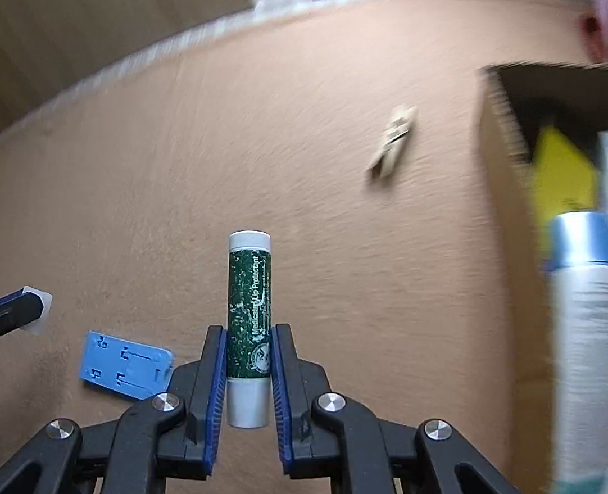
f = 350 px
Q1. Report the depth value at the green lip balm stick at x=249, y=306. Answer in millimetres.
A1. 104 mm.

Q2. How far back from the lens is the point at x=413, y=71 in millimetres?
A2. 242 mm.

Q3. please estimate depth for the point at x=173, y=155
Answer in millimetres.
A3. 267 mm.

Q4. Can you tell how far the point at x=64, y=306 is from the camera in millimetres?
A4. 236 mm.

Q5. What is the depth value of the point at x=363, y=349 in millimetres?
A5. 177 mm.

